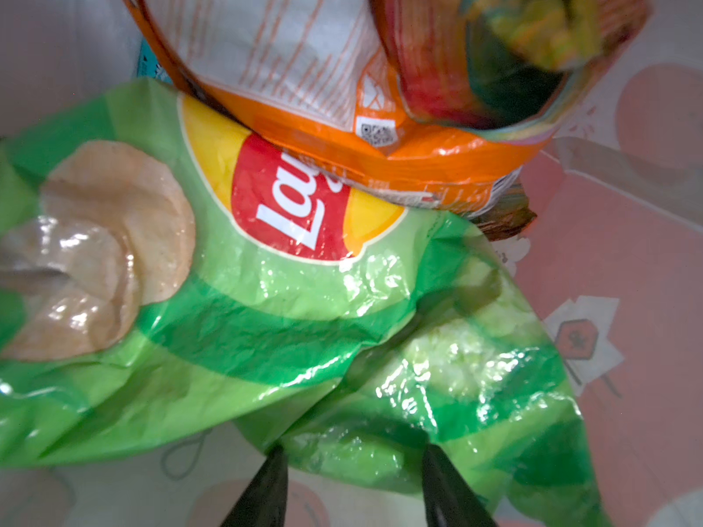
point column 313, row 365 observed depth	8.6cm
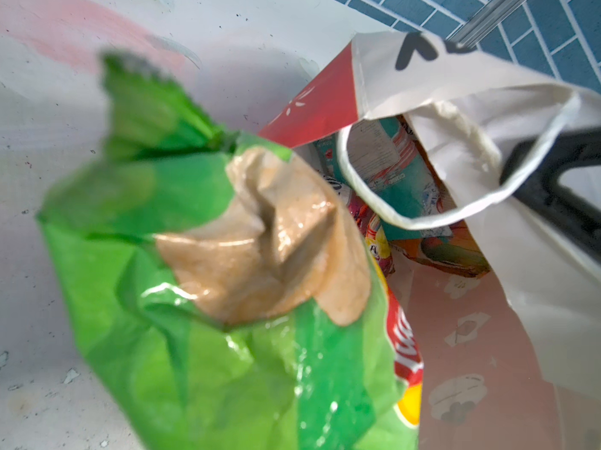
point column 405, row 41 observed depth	11.0cm
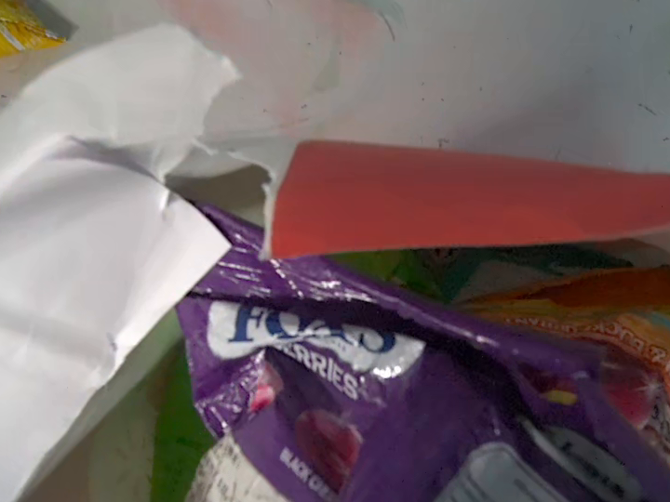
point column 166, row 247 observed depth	12.4cm
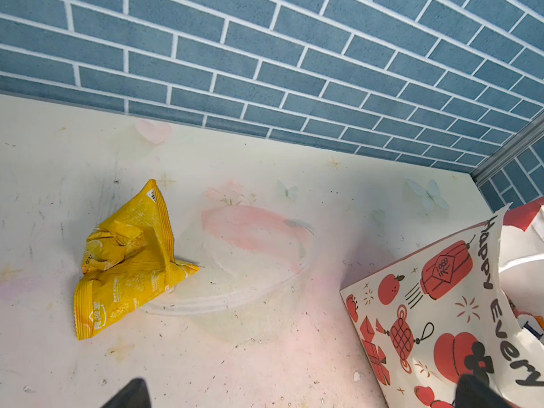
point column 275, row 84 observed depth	53.2cm
